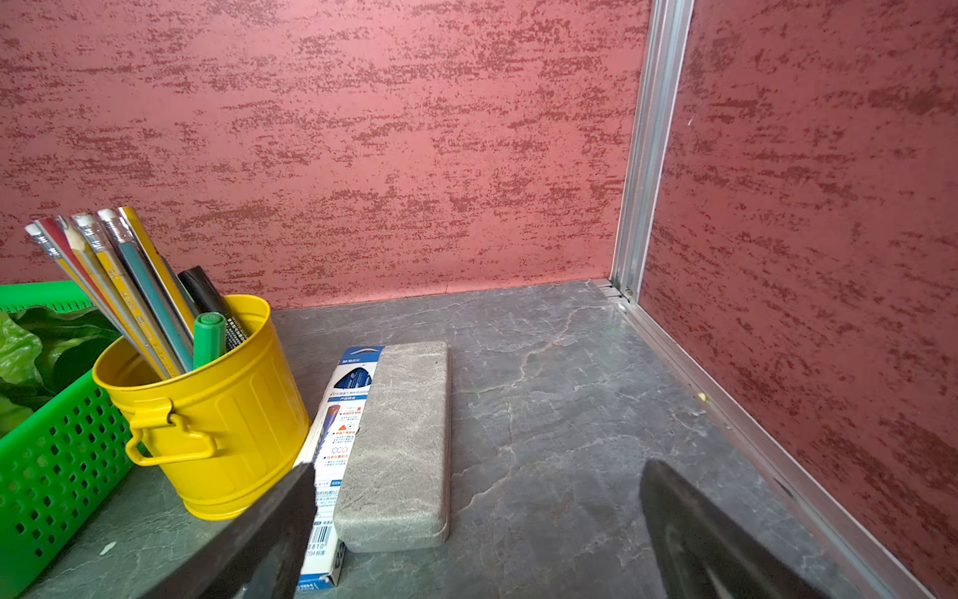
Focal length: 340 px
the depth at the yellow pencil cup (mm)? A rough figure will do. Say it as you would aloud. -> Two hundred one millimetres.
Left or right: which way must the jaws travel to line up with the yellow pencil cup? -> Left.
